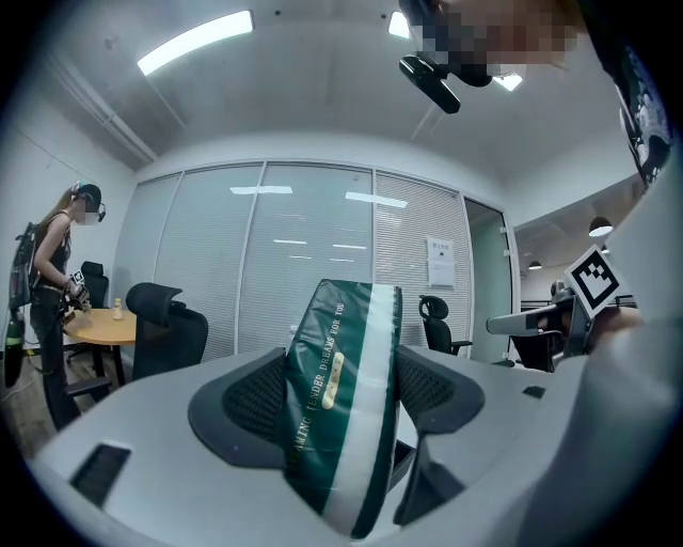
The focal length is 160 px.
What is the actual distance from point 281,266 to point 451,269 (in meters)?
1.577

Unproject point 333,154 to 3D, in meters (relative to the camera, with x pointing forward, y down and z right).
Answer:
(1.451, -1.226, -0.060)

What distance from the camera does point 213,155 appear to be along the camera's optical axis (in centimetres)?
132.7

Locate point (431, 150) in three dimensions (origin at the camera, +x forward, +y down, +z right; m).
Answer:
(1.591, -1.561, 1.176)

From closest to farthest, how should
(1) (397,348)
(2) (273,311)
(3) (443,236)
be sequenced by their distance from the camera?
1. (1) (397,348)
2. (2) (273,311)
3. (3) (443,236)

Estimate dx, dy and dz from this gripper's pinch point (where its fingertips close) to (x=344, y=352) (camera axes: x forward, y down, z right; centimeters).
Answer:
(-2.3, -0.8, -0.5)

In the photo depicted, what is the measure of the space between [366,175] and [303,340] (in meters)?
1.704

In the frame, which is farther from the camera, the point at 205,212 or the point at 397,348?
the point at 205,212

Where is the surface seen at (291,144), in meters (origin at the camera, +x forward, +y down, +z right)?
(1.426, -1.373, -0.509)

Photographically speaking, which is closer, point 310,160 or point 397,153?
point 310,160

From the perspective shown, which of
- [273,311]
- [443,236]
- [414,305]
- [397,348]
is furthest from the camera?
[443,236]

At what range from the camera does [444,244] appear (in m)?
1.421

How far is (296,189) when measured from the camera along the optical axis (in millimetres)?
1351

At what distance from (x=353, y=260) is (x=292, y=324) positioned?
2.316 ft

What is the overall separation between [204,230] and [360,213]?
145.9cm

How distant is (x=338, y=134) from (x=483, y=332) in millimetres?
3122

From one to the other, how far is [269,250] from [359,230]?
0.771 m

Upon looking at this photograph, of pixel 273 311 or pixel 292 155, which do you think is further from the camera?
pixel 292 155

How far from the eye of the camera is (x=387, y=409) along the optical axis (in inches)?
2.64

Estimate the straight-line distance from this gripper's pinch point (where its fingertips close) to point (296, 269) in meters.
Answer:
1.201

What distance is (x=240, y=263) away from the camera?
3.985 ft

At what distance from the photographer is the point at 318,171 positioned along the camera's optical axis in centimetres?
140.0

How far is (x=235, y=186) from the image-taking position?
4.284ft

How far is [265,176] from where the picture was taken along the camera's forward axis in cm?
134.3

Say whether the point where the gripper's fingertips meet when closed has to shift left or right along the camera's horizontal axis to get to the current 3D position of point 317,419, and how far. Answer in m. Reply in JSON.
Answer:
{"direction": "left", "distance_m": 0.019}

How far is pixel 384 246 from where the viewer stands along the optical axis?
4.439 ft

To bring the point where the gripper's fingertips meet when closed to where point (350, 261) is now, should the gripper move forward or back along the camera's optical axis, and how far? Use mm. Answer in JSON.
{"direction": "forward", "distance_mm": 1196}
